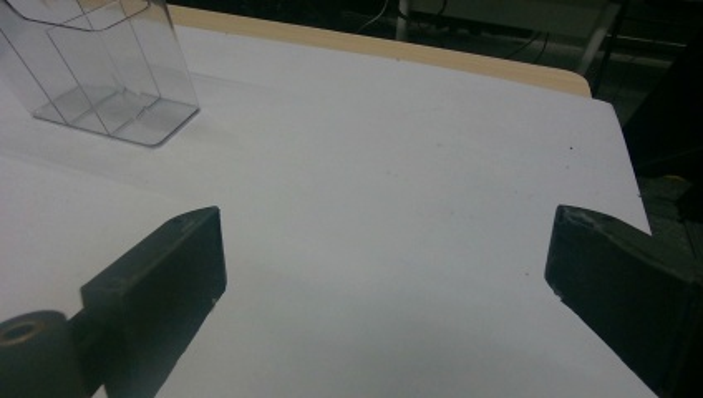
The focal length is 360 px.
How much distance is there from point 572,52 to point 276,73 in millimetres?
1877

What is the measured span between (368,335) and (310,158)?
13.5cm

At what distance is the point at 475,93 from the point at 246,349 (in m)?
0.280

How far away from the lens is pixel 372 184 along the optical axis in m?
0.244

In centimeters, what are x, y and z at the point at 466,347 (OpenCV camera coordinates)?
(5.5, 7.1, 17.1)

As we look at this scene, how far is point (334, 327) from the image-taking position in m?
0.177

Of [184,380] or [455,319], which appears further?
[455,319]

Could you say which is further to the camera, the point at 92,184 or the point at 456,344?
the point at 92,184

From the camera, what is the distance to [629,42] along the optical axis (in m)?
1.657

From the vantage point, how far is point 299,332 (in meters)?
0.175

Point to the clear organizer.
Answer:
(100, 75)

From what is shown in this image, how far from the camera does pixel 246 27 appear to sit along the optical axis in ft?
1.549

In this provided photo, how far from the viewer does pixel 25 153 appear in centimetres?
26.4

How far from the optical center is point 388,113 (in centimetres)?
30.3

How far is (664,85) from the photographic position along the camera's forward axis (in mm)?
966

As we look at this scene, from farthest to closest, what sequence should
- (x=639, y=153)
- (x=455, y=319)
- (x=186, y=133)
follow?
(x=639, y=153)
(x=186, y=133)
(x=455, y=319)

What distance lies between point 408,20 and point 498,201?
4.941 ft

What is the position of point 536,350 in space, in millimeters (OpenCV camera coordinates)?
(88, 72, 170)
